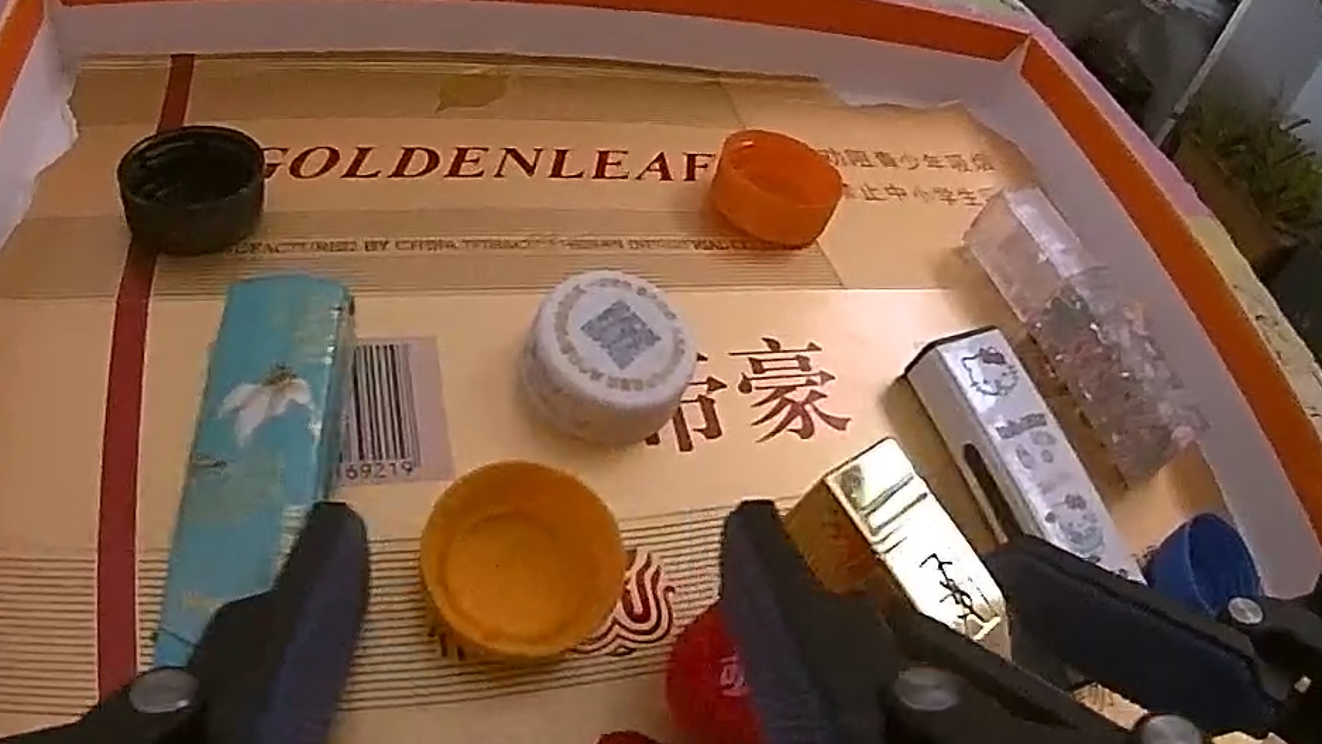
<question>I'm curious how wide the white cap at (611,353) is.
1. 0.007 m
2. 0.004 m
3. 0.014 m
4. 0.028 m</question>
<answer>4.</answer>
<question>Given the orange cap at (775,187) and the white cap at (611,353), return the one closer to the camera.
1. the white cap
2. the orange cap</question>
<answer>1.</answer>
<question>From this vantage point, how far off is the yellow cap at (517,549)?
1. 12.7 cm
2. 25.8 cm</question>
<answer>1.</answer>
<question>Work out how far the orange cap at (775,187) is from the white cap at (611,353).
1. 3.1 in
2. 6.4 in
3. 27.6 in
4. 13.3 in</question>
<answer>1.</answer>
